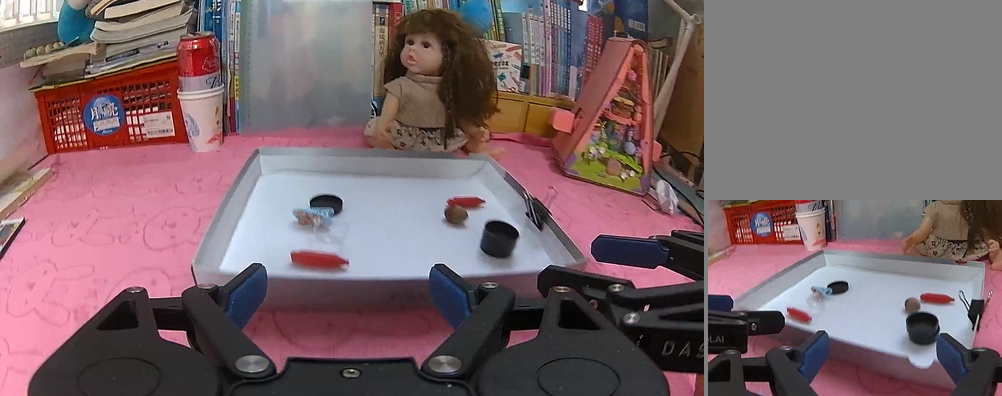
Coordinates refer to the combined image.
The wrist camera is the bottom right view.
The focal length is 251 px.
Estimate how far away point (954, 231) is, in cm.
45.2
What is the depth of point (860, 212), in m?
0.605
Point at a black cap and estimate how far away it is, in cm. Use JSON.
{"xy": [922, 327], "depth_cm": 25.0}
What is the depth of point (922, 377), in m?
0.197
